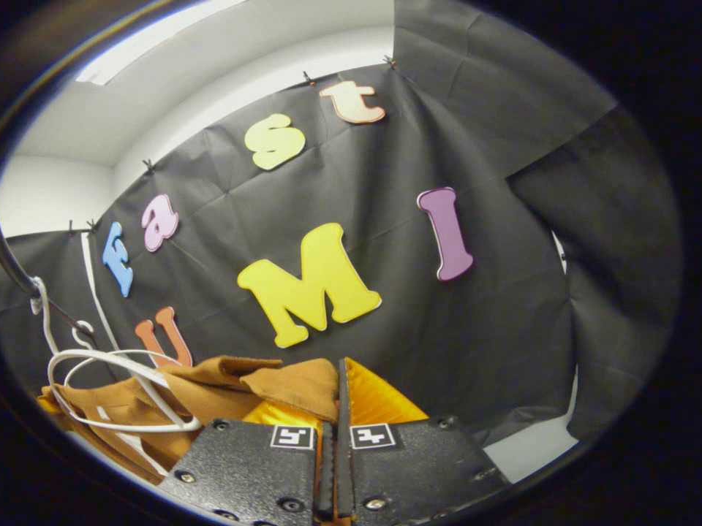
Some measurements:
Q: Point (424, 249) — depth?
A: 637 mm
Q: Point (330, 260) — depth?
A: 649 mm
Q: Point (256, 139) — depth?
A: 704 mm
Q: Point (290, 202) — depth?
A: 677 mm
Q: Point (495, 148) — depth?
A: 537 mm
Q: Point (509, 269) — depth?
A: 624 mm
